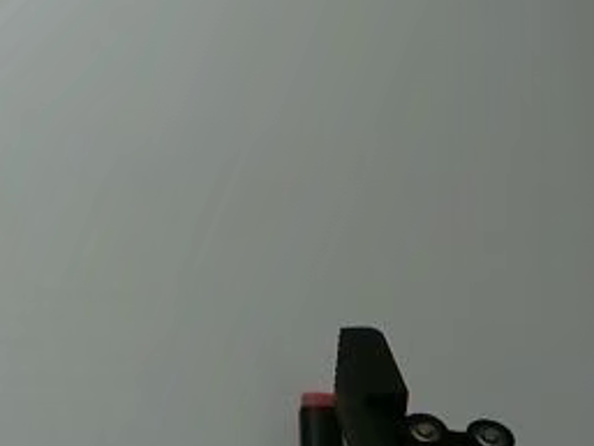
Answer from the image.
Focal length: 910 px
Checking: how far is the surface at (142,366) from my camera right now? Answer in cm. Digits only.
33.6
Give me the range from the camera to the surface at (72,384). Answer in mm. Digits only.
329
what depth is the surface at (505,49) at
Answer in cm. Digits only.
44.1
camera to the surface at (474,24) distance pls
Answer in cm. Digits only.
44.7
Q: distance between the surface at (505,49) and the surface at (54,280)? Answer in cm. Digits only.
23.5
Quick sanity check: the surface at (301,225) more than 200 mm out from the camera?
Yes
